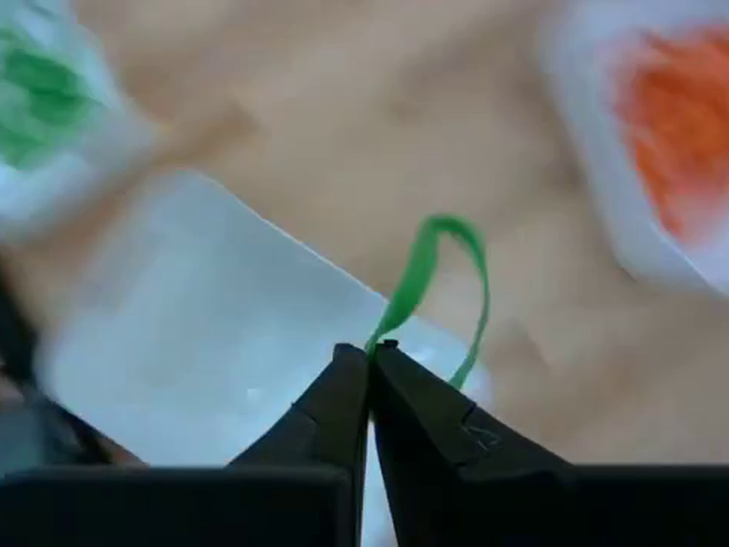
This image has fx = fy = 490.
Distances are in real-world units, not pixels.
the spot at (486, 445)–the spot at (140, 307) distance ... 302 millimetres
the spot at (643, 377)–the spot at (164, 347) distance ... 313 millimetres
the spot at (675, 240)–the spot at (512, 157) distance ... 115 millimetres
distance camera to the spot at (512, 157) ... 332 millimetres
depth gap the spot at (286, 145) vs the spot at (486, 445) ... 263 millimetres
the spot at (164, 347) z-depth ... 316 millimetres
